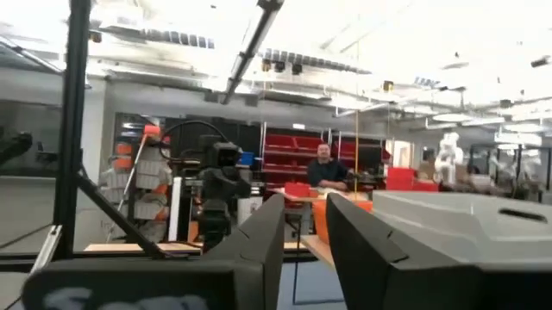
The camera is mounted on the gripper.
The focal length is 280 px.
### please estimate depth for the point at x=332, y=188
3015 millimeters.

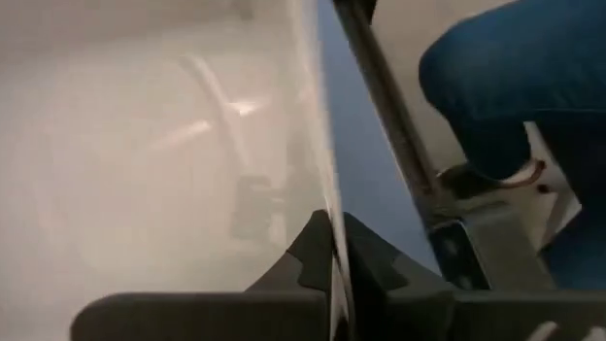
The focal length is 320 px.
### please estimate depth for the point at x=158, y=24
182 millimeters.

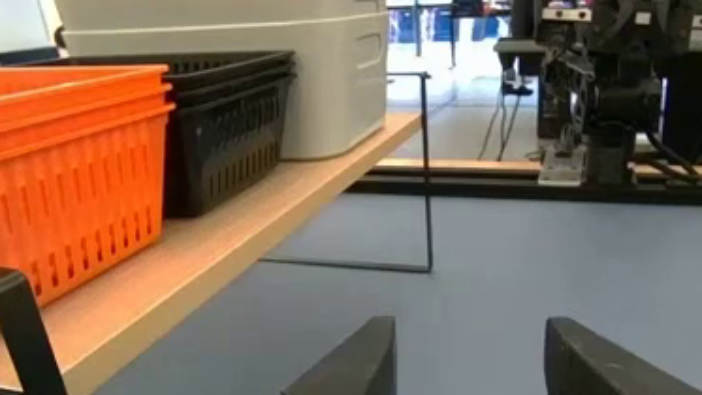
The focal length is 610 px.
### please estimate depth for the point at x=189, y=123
278 millimeters.

